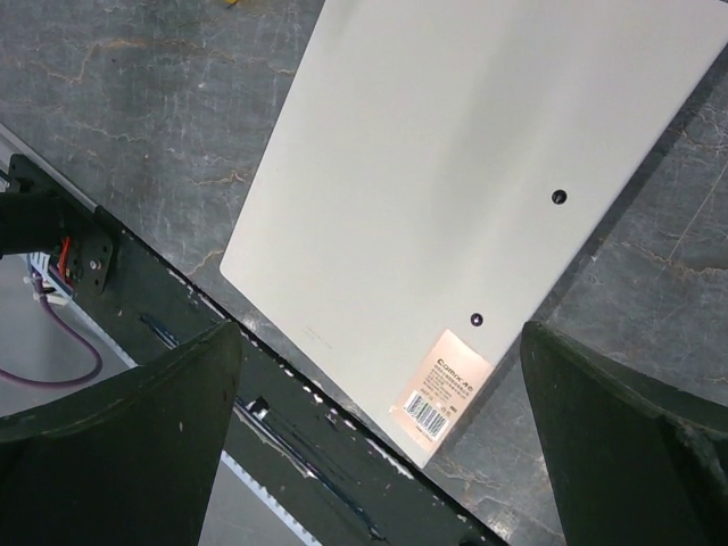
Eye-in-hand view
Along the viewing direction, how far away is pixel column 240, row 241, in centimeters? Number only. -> 41.1
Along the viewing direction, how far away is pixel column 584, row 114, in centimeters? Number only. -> 25.6
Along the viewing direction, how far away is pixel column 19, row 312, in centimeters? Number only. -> 61.7
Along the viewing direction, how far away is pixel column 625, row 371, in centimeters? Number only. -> 9.9
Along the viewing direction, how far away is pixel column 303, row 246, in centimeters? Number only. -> 37.5
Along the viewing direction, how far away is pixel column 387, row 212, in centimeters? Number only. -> 33.1
